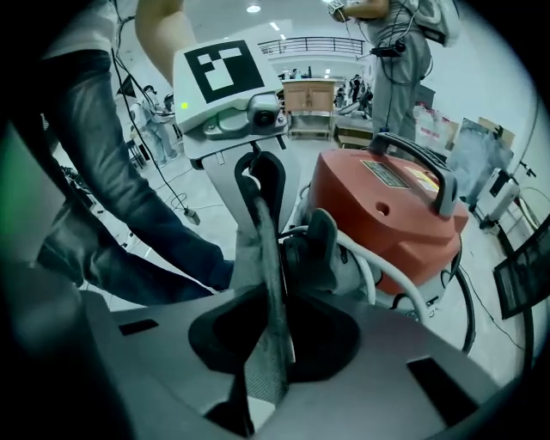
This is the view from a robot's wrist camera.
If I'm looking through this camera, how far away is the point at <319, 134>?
1.573 m
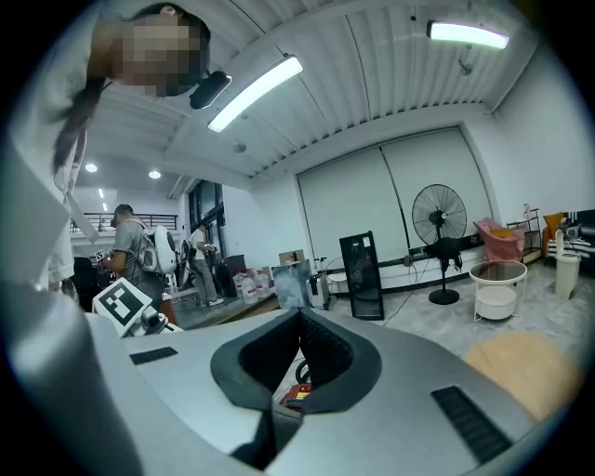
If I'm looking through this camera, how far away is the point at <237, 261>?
2.954 m
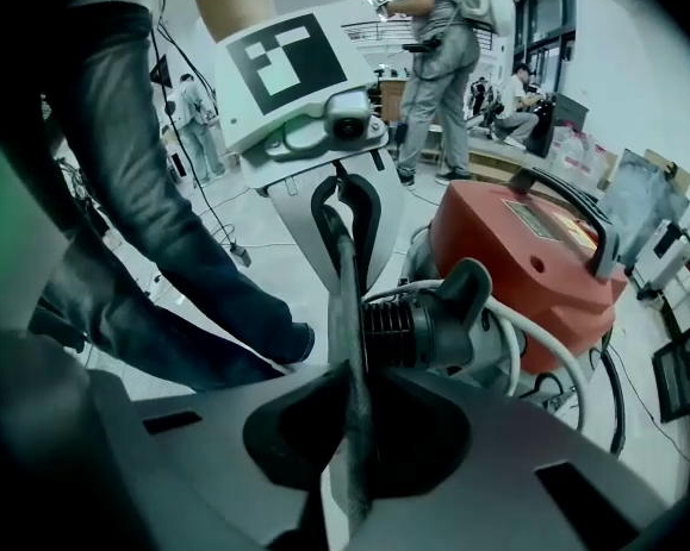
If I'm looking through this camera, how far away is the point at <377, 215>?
0.130 m
